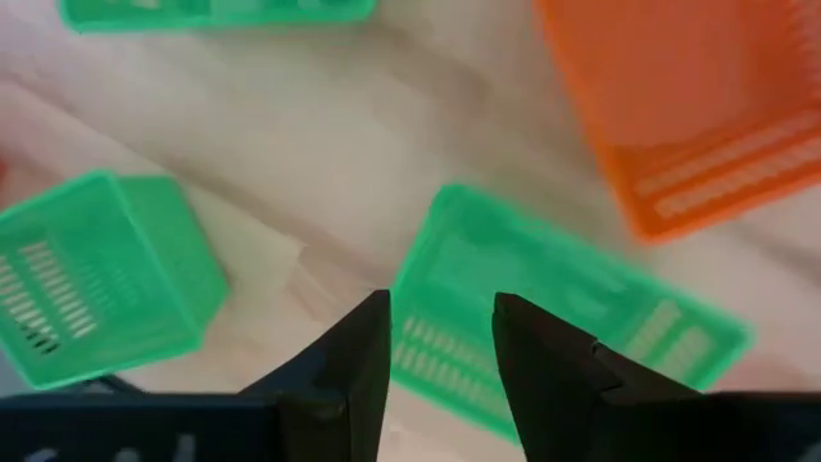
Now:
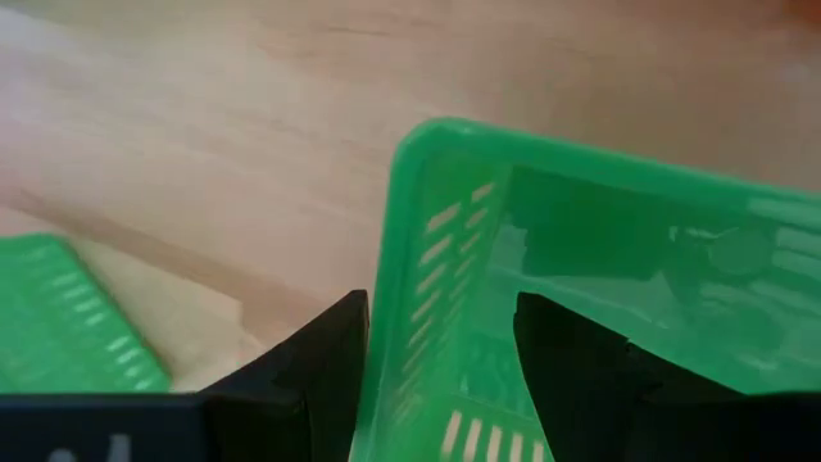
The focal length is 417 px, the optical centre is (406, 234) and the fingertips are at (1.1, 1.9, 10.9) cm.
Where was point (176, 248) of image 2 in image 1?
[265, 203]
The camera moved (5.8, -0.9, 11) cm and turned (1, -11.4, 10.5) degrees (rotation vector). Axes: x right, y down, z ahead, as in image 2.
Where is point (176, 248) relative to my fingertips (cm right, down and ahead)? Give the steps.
Same point in image 1: (265, 203)
Lens distortion: small
Corrected for the turn = (265, 203) rotated by (-1, 11.4, -10.5) degrees = (350, 229)
Parallax in x = 350 - 176 = 174 px
Pixels from centre = 350 - 406 = -56 px
Depth = (focal length × move right - pixels from centre × move ahead) / parallax = (417 × 5.8 - (-56) × 11) / 174 = (2418.6 - (-616)) / 174 = 3034.6 / 174 = 17.4 cm
Right of the camera = (x - centre x) × depth / focal length = (176 - 406) × 17.4 / 417 = -9.6 cm
Down from the camera = (y - centre y) × depth / focal length = (248 - 234) × 17.4 / 417 = 0.6 cm
Offset = (right, down, depth) - fingertips = (-9.6, 0.6, 17.4) - (1.1, 1.9, 10.9) = (-10.7, -1.3, 6.5) cm
Between the fingers? no
